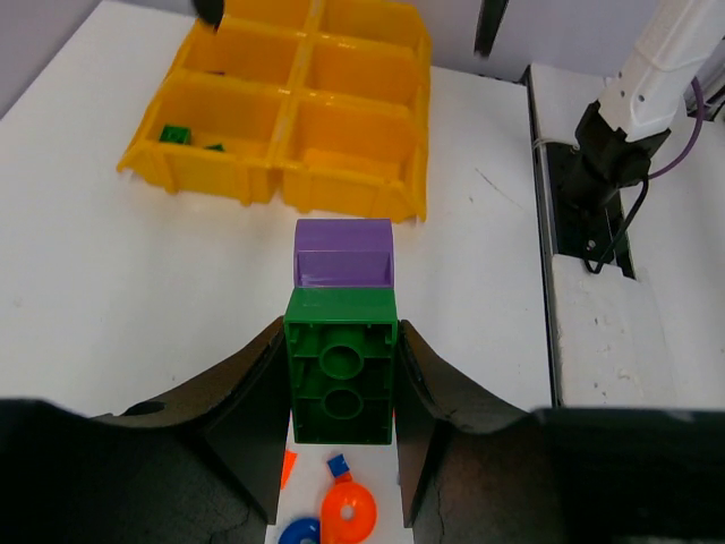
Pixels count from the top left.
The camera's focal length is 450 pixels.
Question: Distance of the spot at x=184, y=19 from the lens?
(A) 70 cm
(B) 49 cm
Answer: A

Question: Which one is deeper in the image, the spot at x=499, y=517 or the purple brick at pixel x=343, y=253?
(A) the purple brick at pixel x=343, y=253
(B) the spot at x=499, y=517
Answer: A

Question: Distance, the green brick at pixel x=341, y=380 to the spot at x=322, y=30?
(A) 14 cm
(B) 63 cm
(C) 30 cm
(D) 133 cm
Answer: B

